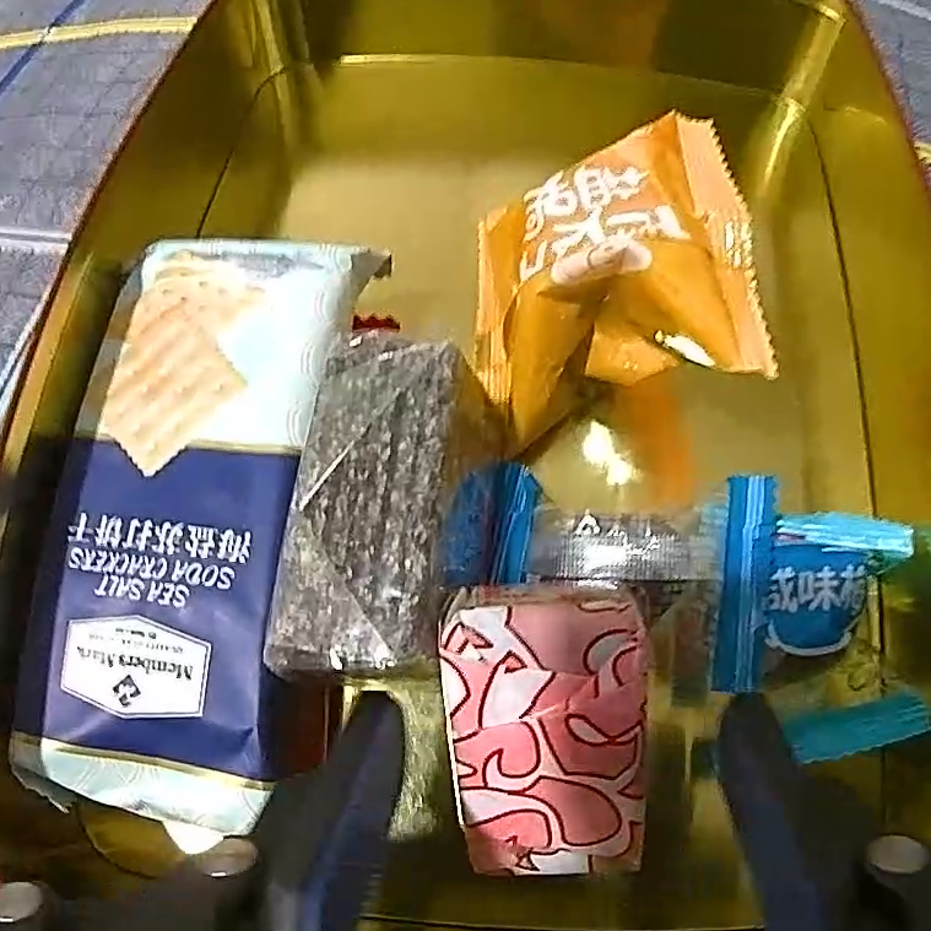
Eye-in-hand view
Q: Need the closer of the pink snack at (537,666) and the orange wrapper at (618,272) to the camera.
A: The pink snack.
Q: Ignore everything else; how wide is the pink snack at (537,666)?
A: 1.2 inches.
